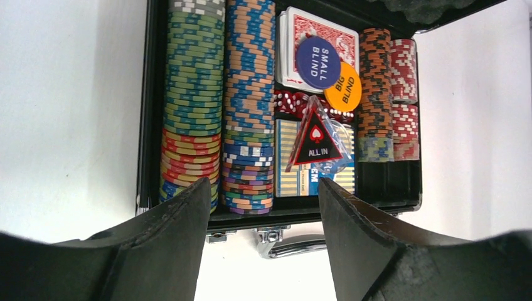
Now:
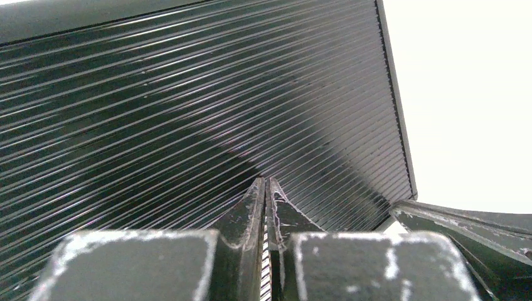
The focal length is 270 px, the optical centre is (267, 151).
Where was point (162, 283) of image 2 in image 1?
on the gripper
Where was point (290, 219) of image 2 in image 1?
on the gripper
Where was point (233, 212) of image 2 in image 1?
on the gripper
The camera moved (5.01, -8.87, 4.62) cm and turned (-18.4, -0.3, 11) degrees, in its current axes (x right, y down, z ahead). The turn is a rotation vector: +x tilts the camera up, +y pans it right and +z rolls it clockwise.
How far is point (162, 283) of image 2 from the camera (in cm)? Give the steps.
In image 1: it moves with the camera, so can't triangulate
Depth by eye ≈ 3.0 cm
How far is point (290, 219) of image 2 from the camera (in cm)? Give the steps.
In image 1: it moves with the camera, so can't triangulate
Depth by eye ≈ 8.7 cm
